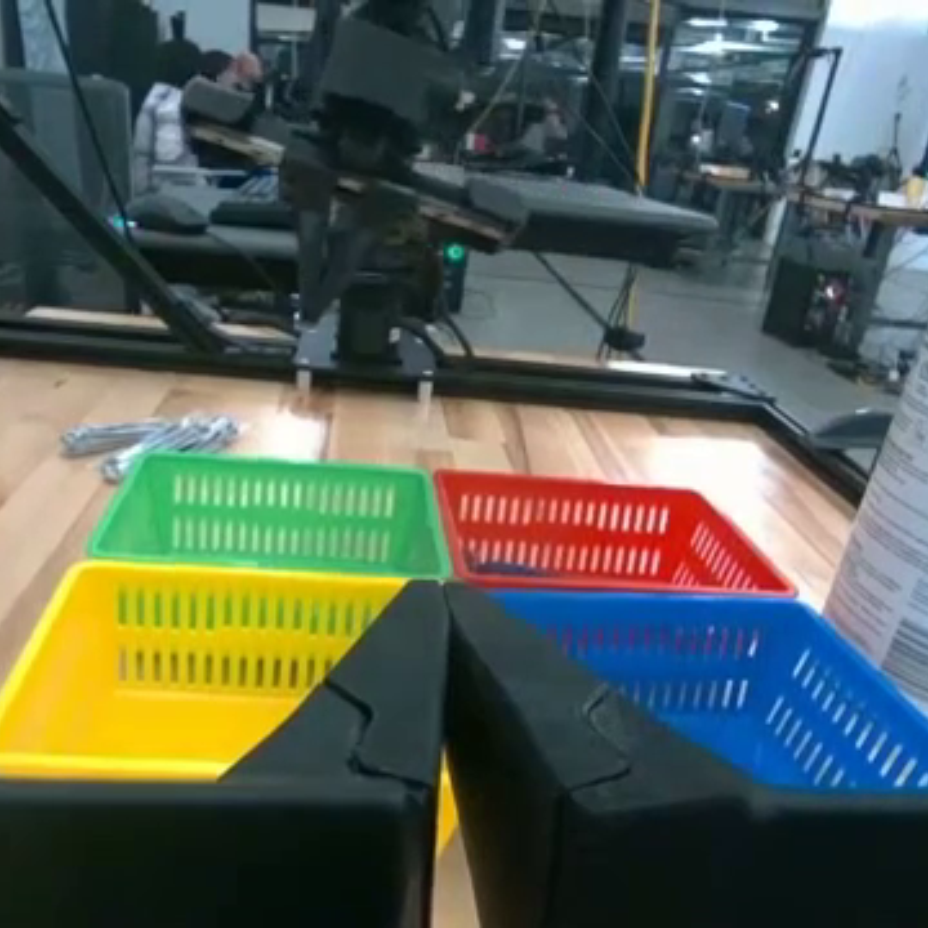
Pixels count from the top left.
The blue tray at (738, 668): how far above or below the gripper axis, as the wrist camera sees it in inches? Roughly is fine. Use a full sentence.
In tool coordinates, the vertical delta from the gripper's pointing axis to the blue tray at (738, 668) is 6 inches down.
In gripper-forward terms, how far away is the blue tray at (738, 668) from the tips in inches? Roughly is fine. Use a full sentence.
Along the gripper's pointing direction, the blue tray at (738, 668) lies ahead of the fingertips by 8 inches.
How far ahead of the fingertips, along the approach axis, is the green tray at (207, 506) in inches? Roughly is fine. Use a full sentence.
Counting only the direction the gripper points, the green tray at (207, 506) is ahead of the jaw tips by 12 inches.
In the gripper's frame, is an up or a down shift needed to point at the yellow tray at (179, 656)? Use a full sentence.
In the gripper's own frame, pointing straight at the yellow tray at (179, 656) requires the gripper to move down.
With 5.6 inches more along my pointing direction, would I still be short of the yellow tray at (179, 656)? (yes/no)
yes
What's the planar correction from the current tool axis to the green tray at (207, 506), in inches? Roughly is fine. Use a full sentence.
To line the gripper up with the green tray at (207, 506) in its own frame, it should move 4 inches left and 5 inches down.
